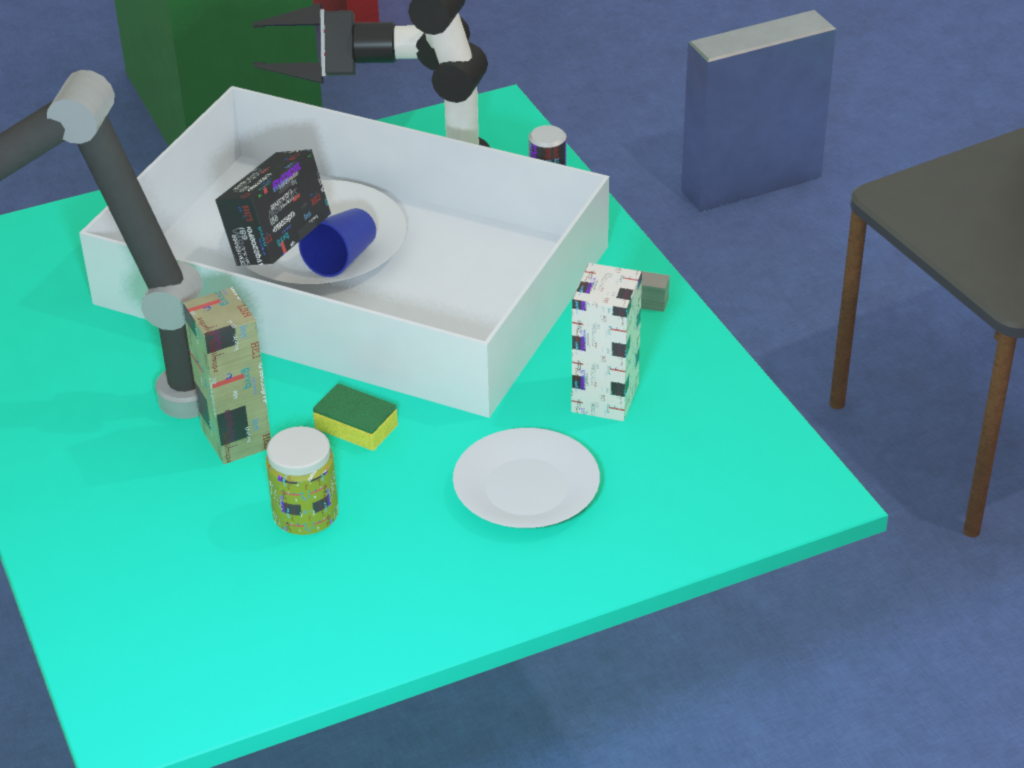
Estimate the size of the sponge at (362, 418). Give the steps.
Physical span ~ 10.0 cm
Edge pixels: (318, 402), (392, 430)
Span in the image = sqrt((392 - 318)**2 + (430 - 402)**2) = 79 px
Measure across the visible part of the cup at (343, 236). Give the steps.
Physical span ~ 11.3 cm
Edge pixels: (308, 267), (369, 214)
Span in the image = sqrt((369 - 308)**2 + (267 - 214)**2) = 81 px
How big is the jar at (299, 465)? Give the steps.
Physical span ~ 13.0 cm
Edge pixels: (296, 427), (307, 534)
Span in the image = sqrt((307 - 296)**2 + (534 - 427)**2) = 108 px
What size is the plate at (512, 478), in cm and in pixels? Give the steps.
Physical span ~ 17.8 cm
Edge pixels: (453, 478), (599, 478)
Span in the image = 599 - 453 = 146 px
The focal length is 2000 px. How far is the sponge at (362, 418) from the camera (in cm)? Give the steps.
Depth = focal length * physical span / span in the image = 2000 * 10.0 / 79 = 253.2 cm
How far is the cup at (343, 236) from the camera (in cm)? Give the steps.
Depth = focal length * physical span / span in the image = 2000 * 11.3 / 81 = 279.0 cm
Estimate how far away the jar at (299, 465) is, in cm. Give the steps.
Depth = focal length * physical span / span in the image = 2000 * 13.0 / 108 = 240.7 cm
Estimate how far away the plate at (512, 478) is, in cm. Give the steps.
Depth = focal length * physical span / span in the image = 2000 * 17.8 / 146 = 243.8 cm
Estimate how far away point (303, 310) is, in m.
2.573
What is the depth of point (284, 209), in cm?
263.5
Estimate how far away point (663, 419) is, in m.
2.541
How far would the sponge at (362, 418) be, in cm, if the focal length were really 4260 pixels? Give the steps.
Depth = focal length * physical span / span in the image = 4260 * 10.0 / 79 = 539.2 cm
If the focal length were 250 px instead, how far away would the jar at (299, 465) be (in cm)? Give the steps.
Depth = focal length * physical span / span in the image = 250 * 13.0 / 108 = 30.1 cm
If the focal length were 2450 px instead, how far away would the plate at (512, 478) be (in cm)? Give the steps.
Depth = focal length * physical span / span in the image = 2450 * 17.8 / 146 = 298.7 cm
